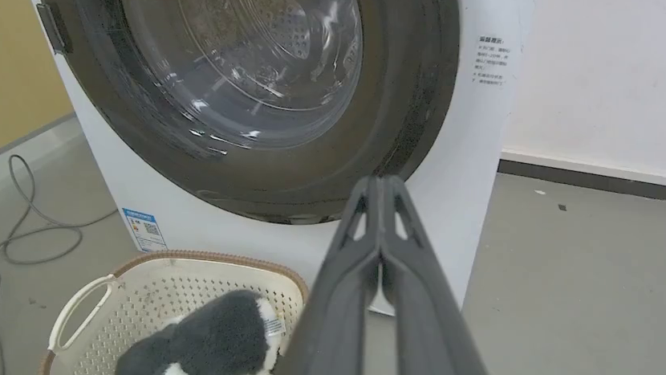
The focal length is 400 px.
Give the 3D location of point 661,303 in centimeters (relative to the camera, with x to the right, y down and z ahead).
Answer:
(60.8, 21.7, 67.0)

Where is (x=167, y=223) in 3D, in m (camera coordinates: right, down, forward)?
(-0.284, 0.061, 0.711)

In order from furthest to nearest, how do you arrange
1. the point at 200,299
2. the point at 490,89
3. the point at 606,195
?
the point at 606,195 → the point at 200,299 → the point at 490,89

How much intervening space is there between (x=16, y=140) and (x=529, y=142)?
133.0cm

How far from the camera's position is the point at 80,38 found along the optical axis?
1.610 ft

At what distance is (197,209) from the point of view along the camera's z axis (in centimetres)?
65.4

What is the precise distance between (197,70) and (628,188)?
98.5cm

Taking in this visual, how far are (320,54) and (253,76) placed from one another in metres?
0.11

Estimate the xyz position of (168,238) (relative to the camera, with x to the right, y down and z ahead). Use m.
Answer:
(-0.291, 0.089, 0.735)

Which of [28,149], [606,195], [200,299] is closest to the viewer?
[200,299]

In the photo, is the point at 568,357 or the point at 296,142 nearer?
the point at 296,142

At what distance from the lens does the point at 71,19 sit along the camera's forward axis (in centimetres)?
47.7

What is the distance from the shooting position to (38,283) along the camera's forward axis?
31.58 inches

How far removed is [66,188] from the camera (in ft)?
3.45

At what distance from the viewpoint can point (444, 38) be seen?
1.021 ft

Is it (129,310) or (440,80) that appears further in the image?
(129,310)

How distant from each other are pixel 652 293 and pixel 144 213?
0.94m

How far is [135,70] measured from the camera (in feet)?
1.69

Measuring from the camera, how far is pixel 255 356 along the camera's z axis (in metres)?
0.54

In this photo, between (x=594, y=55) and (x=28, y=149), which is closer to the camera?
(x=594, y=55)

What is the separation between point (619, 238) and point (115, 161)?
3.253 ft

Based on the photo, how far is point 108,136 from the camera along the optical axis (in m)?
0.62

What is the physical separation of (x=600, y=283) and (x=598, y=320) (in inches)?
3.54
